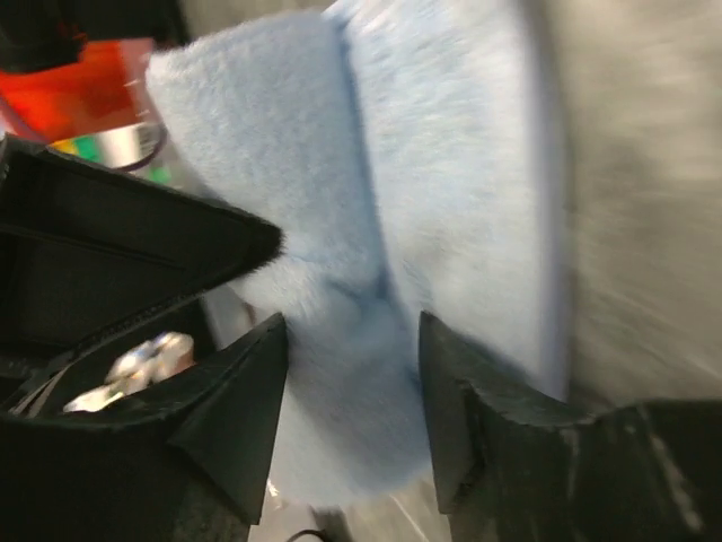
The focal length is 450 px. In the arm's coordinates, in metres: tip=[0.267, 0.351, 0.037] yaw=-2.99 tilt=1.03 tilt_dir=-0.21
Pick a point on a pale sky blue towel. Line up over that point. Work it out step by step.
Pale sky blue towel: at (362, 124)
Going straight down, the gripper lands at: (354, 323)
Offset right in the image ≈ -0.021 m
Offset up in the image ≈ 0.059 m
Image right, in the arm's axes = (cos(yaw), sin(yaw)) = (cos(-2.99), sin(-2.99)) = (-0.989, -0.151)
Image up, in the arm's axes = (-sin(yaw), cos(yaw)) = (0.151, -0.989)
Move = offset right × image right + offset up × image up = -0.021 × (-0.989, -0.151) + 0.059 × (0.151, -0.989) = (0.030, -0.055) m
Goal = tip + move = (0.267, 0.351) + (0.030, -0.055) = (0.297, 0.296) m
Length of the move = √(0.030² + (-0.055)²) = 0.063 m
Already lined up (within 0.02 m)? 0.063 ≥ 0.02, so no
